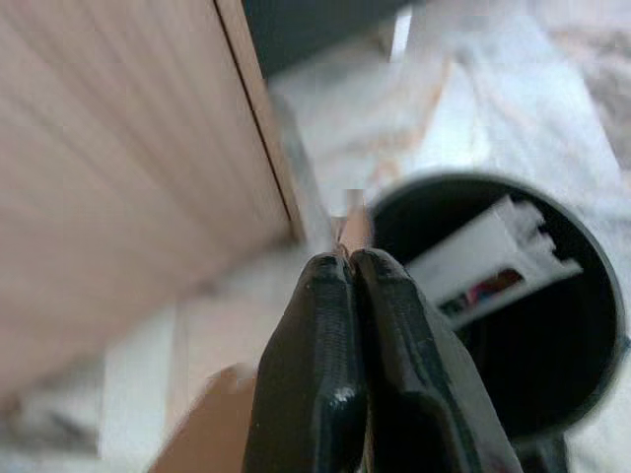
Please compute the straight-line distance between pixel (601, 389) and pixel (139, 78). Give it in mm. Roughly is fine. Roughly 477 mm
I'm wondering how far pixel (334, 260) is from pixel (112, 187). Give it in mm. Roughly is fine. Roughly 326 mm
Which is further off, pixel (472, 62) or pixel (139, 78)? Pixel (472, 62)
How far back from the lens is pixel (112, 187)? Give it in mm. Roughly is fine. Roughly 349 mm
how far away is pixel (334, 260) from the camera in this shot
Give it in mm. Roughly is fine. Roughly 85 mm
